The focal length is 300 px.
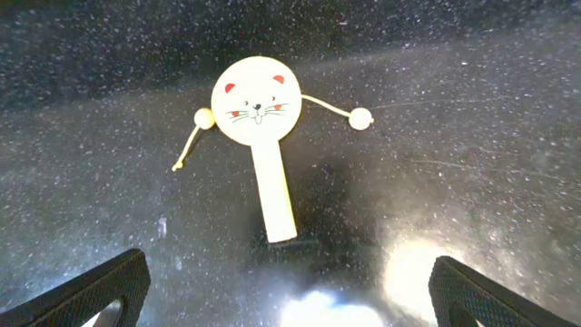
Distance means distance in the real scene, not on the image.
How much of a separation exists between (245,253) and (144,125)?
9.9 centimetres

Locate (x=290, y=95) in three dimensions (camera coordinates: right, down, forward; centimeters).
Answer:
(0.1, -3.9, 16.3)

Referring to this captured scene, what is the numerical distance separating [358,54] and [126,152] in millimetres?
151

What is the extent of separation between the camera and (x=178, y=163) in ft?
0.58

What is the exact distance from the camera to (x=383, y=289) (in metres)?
0.16

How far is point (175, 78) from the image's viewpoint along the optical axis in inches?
7.18

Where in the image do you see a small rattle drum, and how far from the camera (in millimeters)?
(259, 114), 163 millimeters

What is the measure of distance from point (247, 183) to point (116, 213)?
8.4cm

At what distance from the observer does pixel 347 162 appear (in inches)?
6.57

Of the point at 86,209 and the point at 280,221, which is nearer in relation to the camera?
the point at 280,221

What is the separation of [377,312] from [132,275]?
5.02 inches

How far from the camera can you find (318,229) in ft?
0.55

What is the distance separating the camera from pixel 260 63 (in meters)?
0.17

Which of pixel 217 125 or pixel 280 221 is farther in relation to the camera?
pixel 217 125

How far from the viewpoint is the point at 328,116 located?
170 mm

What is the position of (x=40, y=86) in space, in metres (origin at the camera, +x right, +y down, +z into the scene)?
(-0.162, -0.052, 0.192)

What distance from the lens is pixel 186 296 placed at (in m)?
0.17
